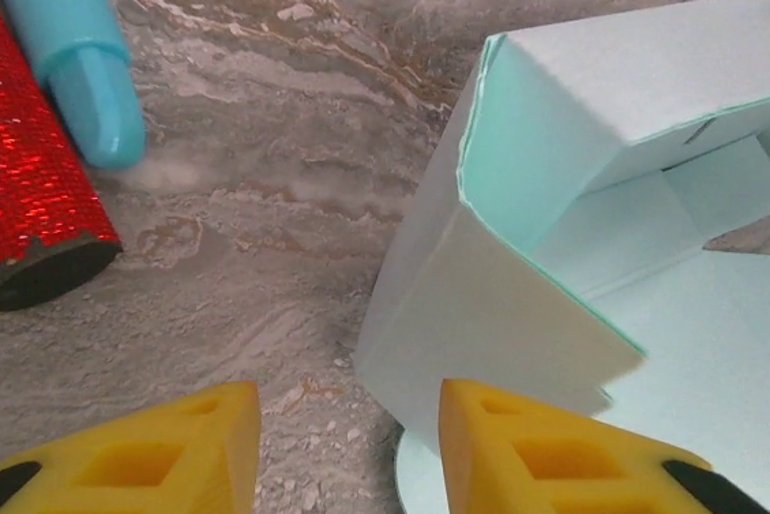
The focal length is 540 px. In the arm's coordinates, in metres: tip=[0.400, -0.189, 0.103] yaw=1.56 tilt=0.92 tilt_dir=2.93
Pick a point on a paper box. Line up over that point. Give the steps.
Paper box: at (607, 60)
Going straight down, the gripper lands at: (282, 437)
Gap right in the image ≈ 0.051 m
Gap up in the image ≈ 0.069 m
Image right, in the arm's axes = (cos(yaw), sin(yaw)) = (cos(1.56), sin(1.56)) = (0.011, 1.000)
Image up, in the arm's axes = (-sin(yaw), cos(yaw)) = (-1.000, 0.011)
Move = gap right * image right + gap up * image up = 0.051 * (0.011, 1.000) + 0.069 * (-1.000, 0.011) = (-0.068, 0.052) m
Goal = tip + move = (0.400, -0.189) + (-0.068, 0.052) = (0.332, -0.137) m
Distance to move = sqrt((-0.068)^2 + 0.052^2) = 0.086 m
Lined up to begin with (within 0.02 m)? 0.086 >= 0.02, so no
